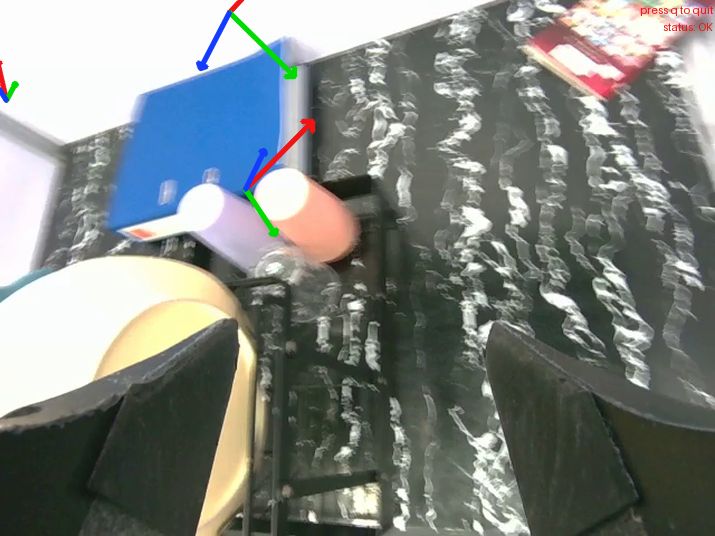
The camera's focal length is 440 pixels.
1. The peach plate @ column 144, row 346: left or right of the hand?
left
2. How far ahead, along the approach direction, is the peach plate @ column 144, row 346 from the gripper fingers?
44 millimetres
